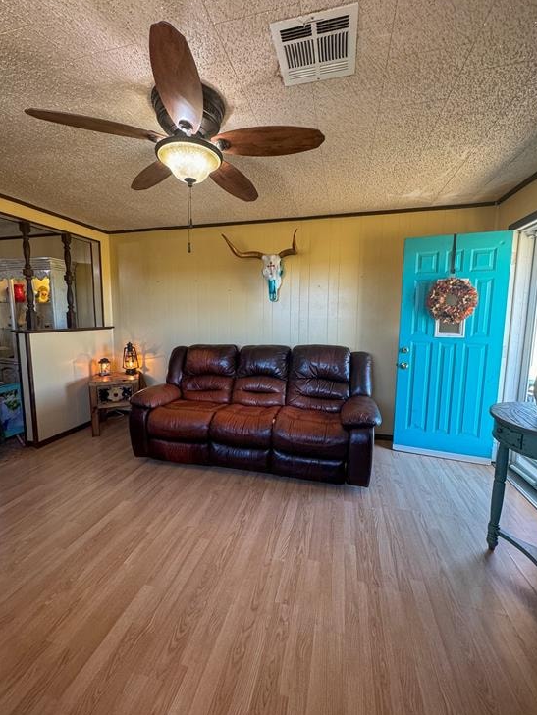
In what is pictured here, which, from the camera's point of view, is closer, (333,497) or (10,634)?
(10,634)

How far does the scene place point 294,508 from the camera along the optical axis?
2.12 m

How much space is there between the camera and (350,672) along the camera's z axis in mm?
1163

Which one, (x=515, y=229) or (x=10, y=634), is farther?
(x=515, y=229)

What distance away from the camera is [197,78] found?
1.07 m

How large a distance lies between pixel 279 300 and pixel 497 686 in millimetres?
3084

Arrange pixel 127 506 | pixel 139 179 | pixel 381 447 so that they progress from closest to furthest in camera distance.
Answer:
pixel 139 179 < pixel 127 506 < pixel 381 447

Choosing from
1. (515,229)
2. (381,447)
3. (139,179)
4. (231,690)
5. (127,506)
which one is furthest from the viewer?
(381,447)

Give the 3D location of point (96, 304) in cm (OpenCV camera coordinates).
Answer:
(-233, -72, 393)

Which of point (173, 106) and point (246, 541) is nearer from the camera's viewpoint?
point (173, 106)

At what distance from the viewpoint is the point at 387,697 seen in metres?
1.08

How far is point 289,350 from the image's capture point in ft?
10.6

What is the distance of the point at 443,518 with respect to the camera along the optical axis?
2020 mm

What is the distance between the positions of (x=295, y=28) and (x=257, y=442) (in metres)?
2.39

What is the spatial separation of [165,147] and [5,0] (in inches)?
24.8

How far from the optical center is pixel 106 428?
3612 mm

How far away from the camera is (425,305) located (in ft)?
9.17

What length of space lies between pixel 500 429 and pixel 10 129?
333cm

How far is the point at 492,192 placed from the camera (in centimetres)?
262

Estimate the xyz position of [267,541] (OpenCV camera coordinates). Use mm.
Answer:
(-9, 1111, 1806)

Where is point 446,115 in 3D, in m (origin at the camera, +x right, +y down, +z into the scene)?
(0.97, -1.33, 1.59)

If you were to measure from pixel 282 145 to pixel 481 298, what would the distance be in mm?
2273

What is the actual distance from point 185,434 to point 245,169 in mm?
2206
